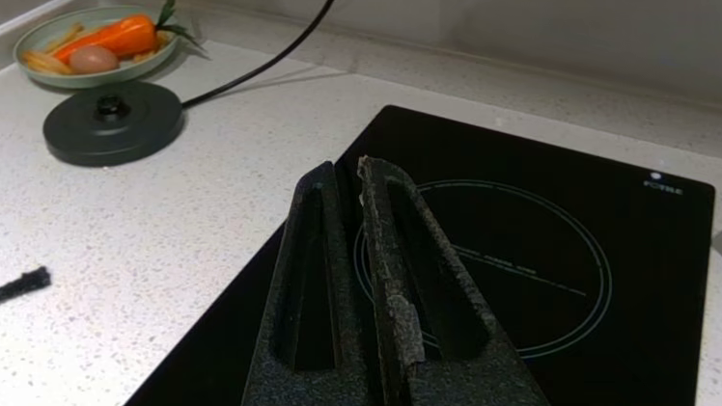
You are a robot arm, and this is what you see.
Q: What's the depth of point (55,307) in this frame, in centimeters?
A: 44.4cm
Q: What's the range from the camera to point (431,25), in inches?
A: 26.2in
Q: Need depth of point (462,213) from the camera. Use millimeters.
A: 528mm
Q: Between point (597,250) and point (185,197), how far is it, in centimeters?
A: 34.2cm
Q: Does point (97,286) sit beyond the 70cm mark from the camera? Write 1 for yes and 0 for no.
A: 0
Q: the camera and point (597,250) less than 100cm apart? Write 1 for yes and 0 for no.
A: 1
